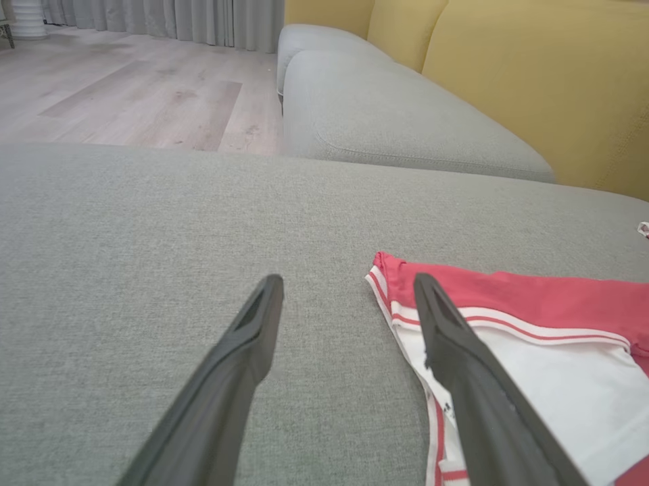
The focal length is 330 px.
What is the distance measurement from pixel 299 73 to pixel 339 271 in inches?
41.22

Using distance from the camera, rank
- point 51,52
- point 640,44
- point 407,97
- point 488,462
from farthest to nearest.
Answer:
point 51,52 → point 407,97 → point 640,44 → point 488,462

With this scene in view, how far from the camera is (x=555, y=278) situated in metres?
0.25

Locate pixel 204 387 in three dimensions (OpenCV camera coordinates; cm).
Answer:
(-2.4, 2.9, 6.5)

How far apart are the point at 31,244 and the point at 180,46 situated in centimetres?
328.8

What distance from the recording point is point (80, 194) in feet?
0.98

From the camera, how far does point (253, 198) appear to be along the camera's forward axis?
0.32m

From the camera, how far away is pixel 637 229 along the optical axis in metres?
0.39

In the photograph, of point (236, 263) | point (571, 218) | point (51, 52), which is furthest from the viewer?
point (51, 52)

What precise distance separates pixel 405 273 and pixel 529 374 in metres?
0.10

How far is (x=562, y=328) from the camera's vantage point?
0.21 meters

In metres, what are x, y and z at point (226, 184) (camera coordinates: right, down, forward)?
(-0.097, -0.058, 0.336)

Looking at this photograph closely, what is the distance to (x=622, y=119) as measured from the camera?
1.994 feet

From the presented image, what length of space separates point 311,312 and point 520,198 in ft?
1.11

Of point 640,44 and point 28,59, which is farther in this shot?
point 28,59

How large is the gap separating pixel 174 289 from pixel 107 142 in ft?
4.29

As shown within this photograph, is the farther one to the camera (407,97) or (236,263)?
(407,97)

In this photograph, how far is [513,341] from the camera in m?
0.20

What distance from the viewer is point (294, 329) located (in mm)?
204

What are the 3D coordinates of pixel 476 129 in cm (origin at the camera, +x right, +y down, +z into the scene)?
(33.6, -25.1, 71.4)

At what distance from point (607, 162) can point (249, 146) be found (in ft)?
3.87

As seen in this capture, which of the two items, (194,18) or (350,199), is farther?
(194,18)

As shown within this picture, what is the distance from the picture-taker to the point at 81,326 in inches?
7.52
